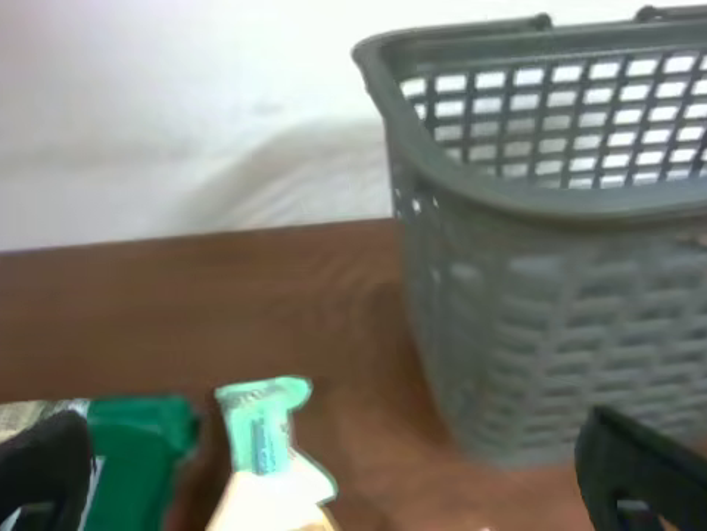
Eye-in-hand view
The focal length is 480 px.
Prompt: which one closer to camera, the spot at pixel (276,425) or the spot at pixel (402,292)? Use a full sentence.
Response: For the spot at pixel (276,425) versus the spot at pixel (402,292), closer to the camera is the spot at pixel (276,425).

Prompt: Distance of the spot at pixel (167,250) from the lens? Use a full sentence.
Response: The spot at pixel (167,250) lies at roughly 0.652 m from the camera.

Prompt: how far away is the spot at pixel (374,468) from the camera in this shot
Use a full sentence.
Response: From the lens, the spot at pixel (374,468) is about 0.390 m away.

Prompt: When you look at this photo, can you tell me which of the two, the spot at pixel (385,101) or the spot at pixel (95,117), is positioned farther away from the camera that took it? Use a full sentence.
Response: For the spot at pixel (385,101) versus the spot at pixel (95,117), the deeper object is the spot at pixel (95,117).

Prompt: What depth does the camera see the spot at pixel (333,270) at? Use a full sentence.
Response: The distance from the camera to the spot at pixel (333,270) is 0.599 m.

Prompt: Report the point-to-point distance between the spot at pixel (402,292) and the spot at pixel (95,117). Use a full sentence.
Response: In the real scene, the spot at pixel (402,292) and the spot at pixel (95,117) are separated by 0.427 m, point to point.

